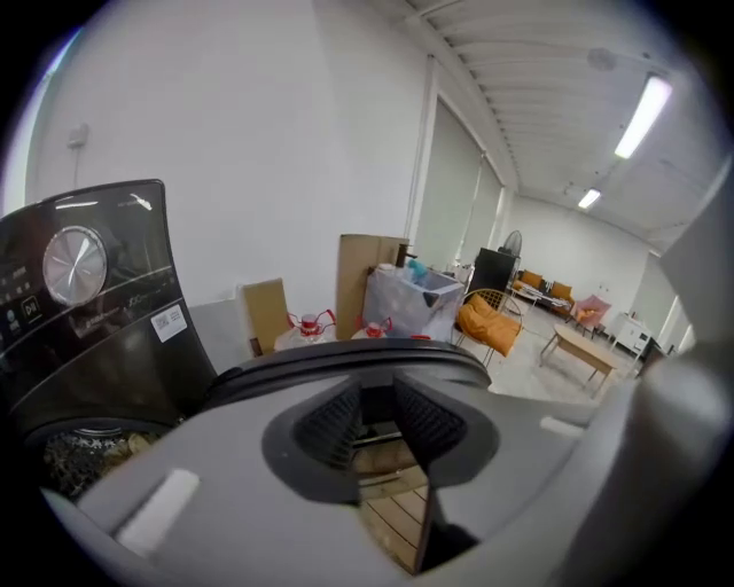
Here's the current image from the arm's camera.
**In the actual world, the surface at [442, 193] is how far from the surface at [379, 255] in inches? Number only.**
44.6

**Estimate the camera's range to the surface at [522, 219]. Use inches. Number only.**
130.0

**I'd like the distance from the camera to the surface at [427, 298]. Use inches. Number only.**
32.3

**Is the surface at [411, 155] in excess of 20 inches from the lens?**
yes

**Length of the straight line joining the surface at [427, 298] and the surface at [482, 212] in inches? Number only.**
111.8

**How far is the surface at [411, 155] located from the surface at [522, 219] in inches? Number only.**
168.9

**camera to the surface at [482, 212] distance pls
Use inches. Number only.**
101.4

**I wonder if the surface at [225, 351] is further away from the camera than the surface at [442, 193].**
no

